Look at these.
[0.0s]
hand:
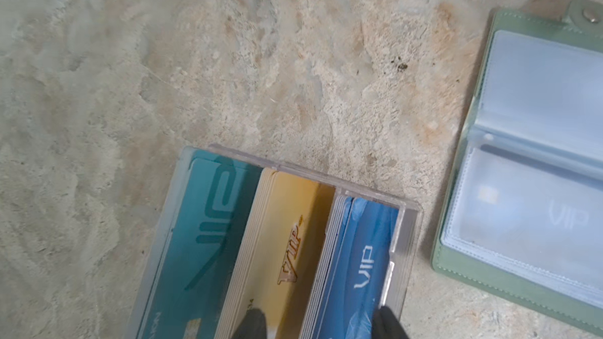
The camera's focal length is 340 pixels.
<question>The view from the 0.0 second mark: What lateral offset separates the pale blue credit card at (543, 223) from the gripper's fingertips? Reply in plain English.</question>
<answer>Maybe 12.9 cm right.</answer>
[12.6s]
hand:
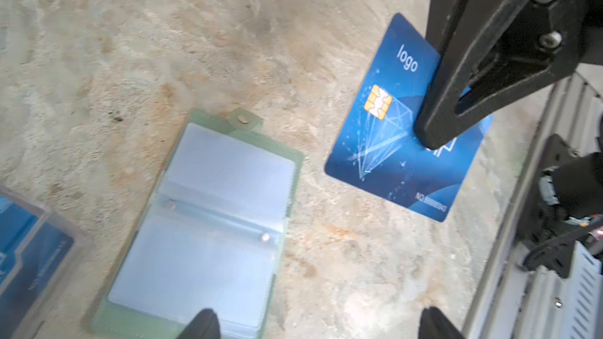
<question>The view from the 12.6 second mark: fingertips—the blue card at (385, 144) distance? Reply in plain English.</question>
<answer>5.9 cm.</answer>
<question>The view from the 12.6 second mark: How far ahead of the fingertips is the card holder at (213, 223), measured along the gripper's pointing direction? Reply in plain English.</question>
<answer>The card holder at (213, 223): 13.3 cm.</answer>
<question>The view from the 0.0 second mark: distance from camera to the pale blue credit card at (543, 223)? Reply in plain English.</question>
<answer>About 19.0 cm.</answer>
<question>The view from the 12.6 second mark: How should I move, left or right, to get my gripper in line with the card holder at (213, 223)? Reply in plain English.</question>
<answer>That's left.</answer>
